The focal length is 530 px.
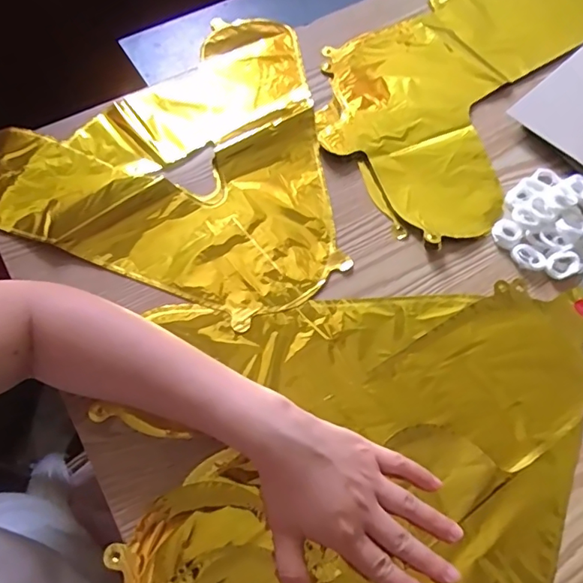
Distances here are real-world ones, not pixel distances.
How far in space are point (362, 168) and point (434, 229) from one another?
0.10 m

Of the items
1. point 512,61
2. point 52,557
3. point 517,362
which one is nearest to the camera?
point 52,557

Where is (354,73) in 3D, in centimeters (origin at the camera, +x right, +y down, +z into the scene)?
(6.8, -23.7, 56.9)

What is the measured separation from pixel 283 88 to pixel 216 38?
11.6cm

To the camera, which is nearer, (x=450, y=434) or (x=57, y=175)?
(x=450, y=434)

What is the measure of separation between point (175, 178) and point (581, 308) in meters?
0.38

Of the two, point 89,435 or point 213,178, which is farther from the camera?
point 213,178

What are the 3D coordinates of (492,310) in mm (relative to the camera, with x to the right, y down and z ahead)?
(172, 16, 461)

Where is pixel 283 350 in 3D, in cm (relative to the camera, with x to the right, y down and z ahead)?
(-0.7, 4.9, 43.5)

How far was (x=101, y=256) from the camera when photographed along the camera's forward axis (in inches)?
17.92

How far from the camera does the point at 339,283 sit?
1.526 feet

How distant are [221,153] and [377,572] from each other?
37.6 cm

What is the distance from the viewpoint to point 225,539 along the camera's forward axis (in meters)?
0.36

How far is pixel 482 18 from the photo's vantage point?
24.59 inches

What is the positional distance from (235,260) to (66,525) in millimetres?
282

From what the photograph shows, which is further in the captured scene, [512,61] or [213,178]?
[512,61]

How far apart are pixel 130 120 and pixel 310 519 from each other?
416 millimetres

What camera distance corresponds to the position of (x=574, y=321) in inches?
18.27

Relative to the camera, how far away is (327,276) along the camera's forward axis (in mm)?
465

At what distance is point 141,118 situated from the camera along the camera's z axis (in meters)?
0.55

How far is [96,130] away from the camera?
0.52m

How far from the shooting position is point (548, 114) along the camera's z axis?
0.56 m

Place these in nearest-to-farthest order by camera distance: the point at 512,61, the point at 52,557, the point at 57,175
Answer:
the point at 52,557, the point at 57,175, the point at 512,61
